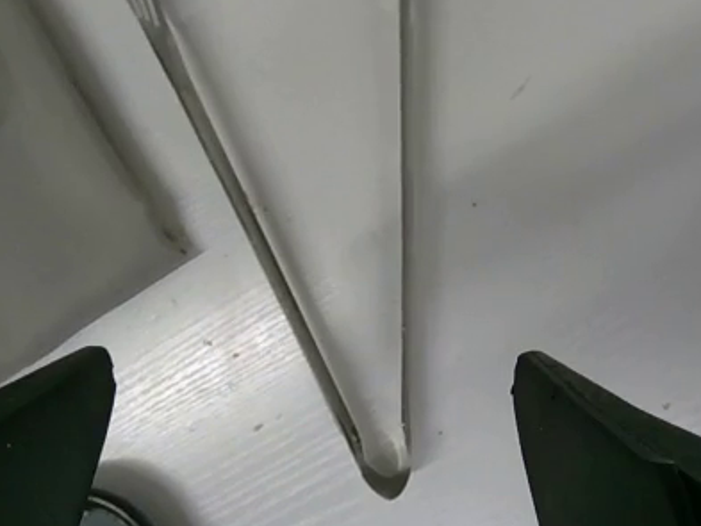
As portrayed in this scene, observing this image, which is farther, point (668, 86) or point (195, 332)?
point (195, 332)

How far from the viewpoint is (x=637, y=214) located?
284 mm

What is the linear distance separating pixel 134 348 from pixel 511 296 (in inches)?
6.58

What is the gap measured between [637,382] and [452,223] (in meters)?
0.100

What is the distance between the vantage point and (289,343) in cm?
30.4

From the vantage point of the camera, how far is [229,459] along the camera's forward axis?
0.310 metres

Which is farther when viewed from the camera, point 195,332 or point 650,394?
point 195,332

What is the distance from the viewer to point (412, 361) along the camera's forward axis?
29.8cm

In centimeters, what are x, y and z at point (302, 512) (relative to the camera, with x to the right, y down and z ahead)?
(-2.1, 11.0, 30.7)

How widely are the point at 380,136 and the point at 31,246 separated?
160 millimetres

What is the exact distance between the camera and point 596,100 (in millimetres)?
284

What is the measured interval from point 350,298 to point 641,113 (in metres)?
0.140

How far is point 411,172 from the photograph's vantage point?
0.295m

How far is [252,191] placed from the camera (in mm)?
303

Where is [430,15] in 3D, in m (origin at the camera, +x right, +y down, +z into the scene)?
(0.033, -0.102, 0.291)

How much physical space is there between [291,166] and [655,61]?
15.3 cm

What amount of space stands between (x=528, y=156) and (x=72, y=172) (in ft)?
0.633

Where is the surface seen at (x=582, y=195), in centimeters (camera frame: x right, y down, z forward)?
(9.4, -2.7, 28.6)

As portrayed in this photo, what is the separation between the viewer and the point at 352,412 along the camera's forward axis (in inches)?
11.89

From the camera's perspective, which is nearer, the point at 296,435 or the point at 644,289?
the point at 644,289

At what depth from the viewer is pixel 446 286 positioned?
0.967ft
